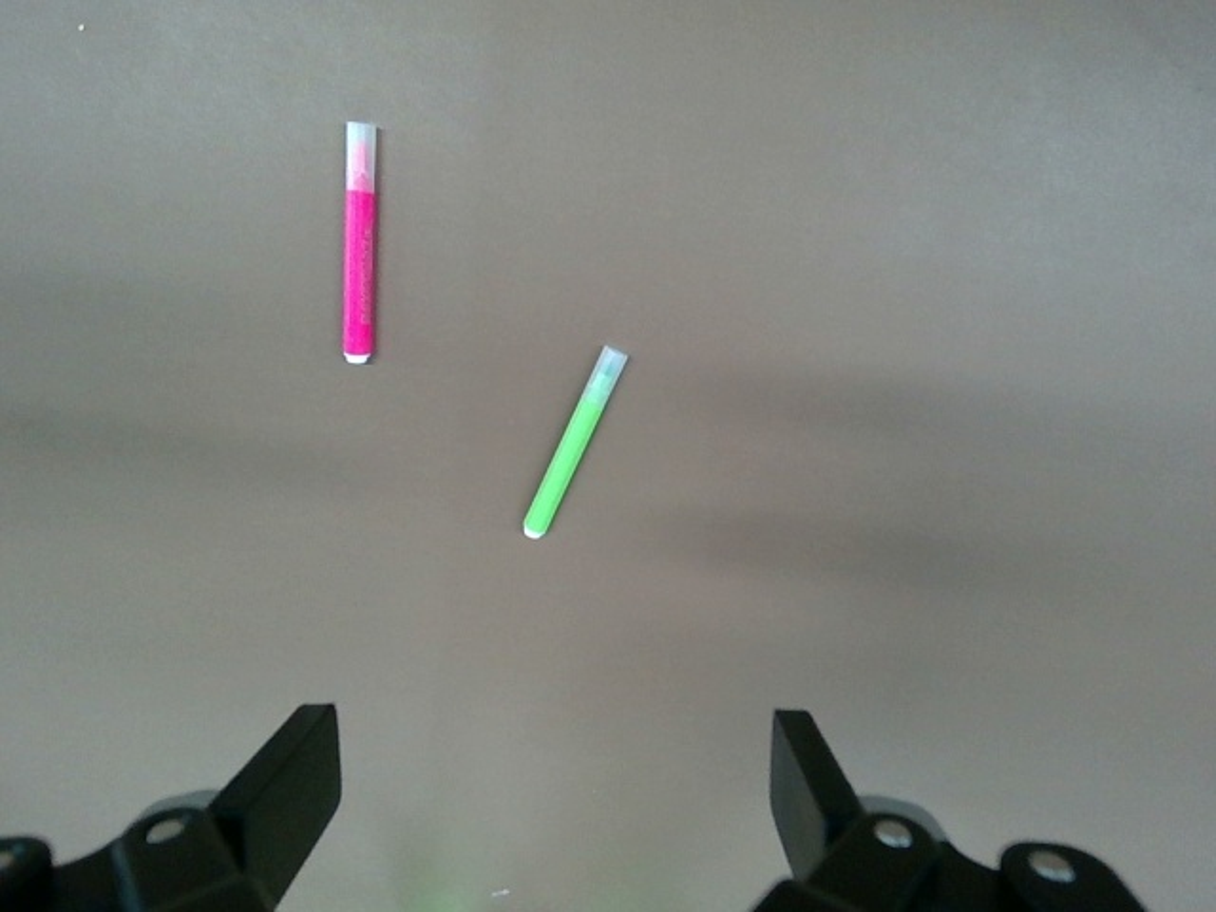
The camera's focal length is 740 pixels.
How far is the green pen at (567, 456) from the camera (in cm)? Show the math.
True size: about 13.3 cm
Edge pixels: (530, 537), (616, 351)
Size in the image = sqrt((616 - 530)^2 + (537 - 351)^2) = 205 px
Distance from the camera = focal length * true size / size in the image = 740 * 13.3 / 205 = 48.0 cm
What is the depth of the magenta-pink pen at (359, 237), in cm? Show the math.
True size: about 13.2 cm
Edge pixels: (357, 363), (362, 124)
Size in the image = sqrt((362 - 357)^2 + (363 - 124)^2) = 239 px
Distance from the camera = focal length * true size / size in the image = 740 * 13.2 / 239 = 40.9 cm
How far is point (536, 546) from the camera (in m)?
0.488
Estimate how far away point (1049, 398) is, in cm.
45.8
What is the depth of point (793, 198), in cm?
41.8
